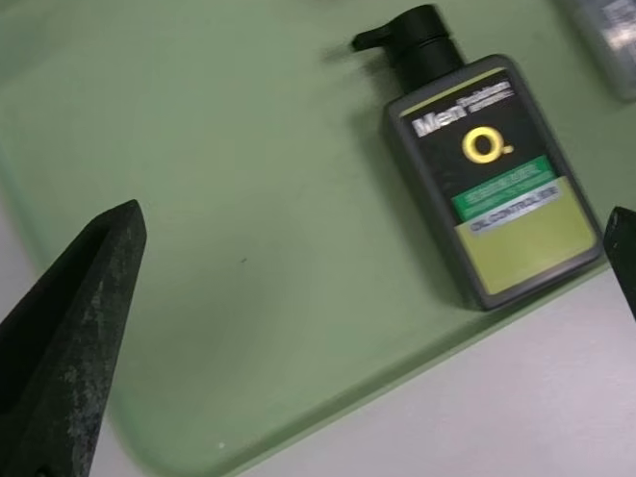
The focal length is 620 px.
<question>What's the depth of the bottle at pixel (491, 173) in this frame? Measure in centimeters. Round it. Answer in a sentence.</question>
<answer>The bottle at pixel (491, 173) sits 27 cm from the camera.</answer>
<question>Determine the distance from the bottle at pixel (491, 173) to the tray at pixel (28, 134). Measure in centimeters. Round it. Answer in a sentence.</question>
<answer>The actual distance between the bottle at pixel (491, 173) and the tray at pixel (28, 134) is close to 23 cm.</answer>
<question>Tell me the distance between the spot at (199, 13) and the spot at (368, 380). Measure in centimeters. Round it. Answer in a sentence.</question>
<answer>The 3D distance between the spot at (199, 13) and the spot at (368, 380) comes to 20 cm.</answer>
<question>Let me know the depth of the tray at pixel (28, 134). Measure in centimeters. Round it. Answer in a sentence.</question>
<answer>The camera sees the tray at pixel (28, 134) at a depth of 31 cm.</answer>
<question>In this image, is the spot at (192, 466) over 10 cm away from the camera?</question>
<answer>yes</answer>
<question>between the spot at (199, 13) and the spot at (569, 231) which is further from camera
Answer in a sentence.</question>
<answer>Of the spot at (199, 13) and the spot at (569, 231), the more distant from the viewpoint is the spot at (199, 13).</answer>
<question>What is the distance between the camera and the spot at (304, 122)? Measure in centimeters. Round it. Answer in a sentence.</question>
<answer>Measured from the camera, the spot at (304, 122) is 31 cm away.</answer>
